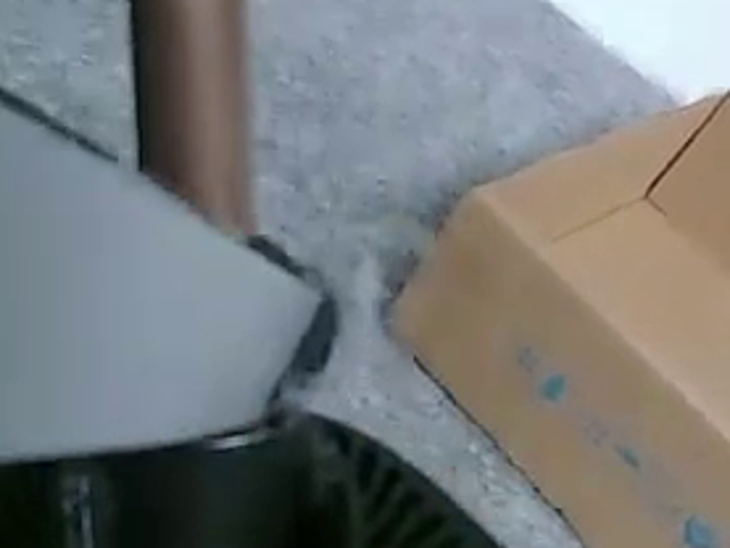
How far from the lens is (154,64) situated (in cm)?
9.6

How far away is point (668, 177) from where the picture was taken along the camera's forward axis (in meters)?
0.408

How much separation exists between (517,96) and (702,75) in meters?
0.091

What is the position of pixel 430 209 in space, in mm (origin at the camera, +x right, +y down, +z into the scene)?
(20, -20, 362)

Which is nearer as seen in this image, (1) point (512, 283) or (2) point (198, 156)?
(2) point (198, 156)

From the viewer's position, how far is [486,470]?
0.965ft

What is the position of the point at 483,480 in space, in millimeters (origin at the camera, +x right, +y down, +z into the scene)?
(28, 50, 291)

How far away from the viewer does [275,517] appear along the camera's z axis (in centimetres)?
11.3

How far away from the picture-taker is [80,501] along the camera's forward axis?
0.360ft

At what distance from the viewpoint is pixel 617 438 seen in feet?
0.907

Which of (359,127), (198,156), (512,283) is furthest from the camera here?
(359,127)

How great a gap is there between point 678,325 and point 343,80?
13.1 cm

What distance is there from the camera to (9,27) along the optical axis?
33.4 centimetres

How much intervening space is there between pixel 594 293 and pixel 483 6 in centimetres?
23.3

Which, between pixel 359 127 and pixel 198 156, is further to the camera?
pixel 359 127

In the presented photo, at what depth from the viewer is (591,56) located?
0.487 metres

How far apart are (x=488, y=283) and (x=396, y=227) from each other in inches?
2.61

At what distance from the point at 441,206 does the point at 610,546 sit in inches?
4.72

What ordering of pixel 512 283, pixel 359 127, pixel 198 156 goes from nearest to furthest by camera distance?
1. pixel 198 156
2. pixel 512 283
3. pixel 359 127

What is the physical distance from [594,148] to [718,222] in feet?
0.307

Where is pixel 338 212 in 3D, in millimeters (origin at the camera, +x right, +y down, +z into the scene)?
(-8, -18, 340)

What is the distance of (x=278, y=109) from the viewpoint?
0.364 m

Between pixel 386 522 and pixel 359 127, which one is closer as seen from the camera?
pixel 386 522
